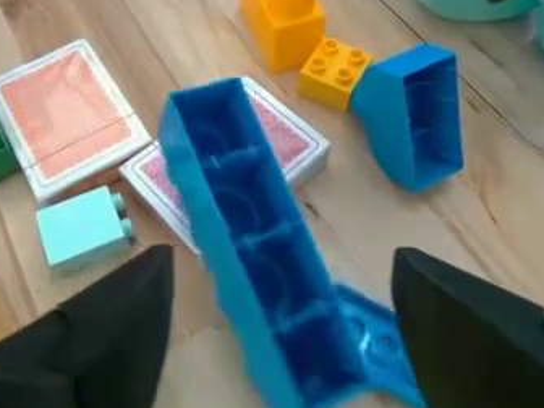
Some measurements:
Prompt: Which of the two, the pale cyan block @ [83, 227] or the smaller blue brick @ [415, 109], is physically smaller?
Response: the pale cyan block

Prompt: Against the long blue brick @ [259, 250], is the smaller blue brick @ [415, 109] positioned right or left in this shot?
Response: right

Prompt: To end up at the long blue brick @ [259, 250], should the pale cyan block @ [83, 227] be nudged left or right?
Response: right

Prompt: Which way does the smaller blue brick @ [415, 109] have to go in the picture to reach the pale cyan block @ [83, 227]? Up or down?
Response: down

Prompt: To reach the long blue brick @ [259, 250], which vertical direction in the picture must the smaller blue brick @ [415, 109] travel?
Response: down

